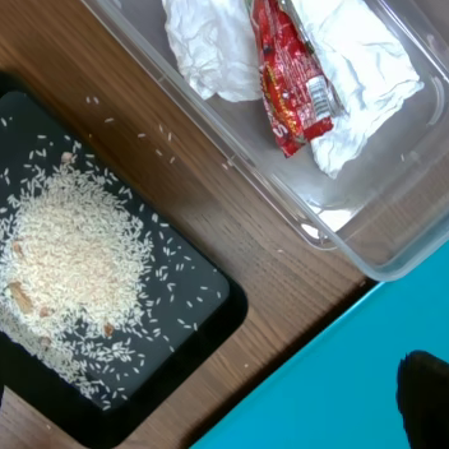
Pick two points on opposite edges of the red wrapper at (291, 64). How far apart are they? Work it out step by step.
True span ≈ 4.1 cm
Opposite edges: (262, 74), (314, 58)
Span in the image = √((314 − 262)² + (74 − 58)²) = 54 px
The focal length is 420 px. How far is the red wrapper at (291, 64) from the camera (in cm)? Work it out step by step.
Distance = focal length × true span ÷ span in the image = 420 × 4.1 ÷ 54 = 31.9 cm
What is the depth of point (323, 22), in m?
0.302
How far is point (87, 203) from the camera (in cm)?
34.5
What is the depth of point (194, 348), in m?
0.367
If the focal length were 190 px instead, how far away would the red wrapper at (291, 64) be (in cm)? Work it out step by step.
Distance = focal length × true span ÷ span in the image = 190 × 4.1 ÷ 54 = 14.4 cm
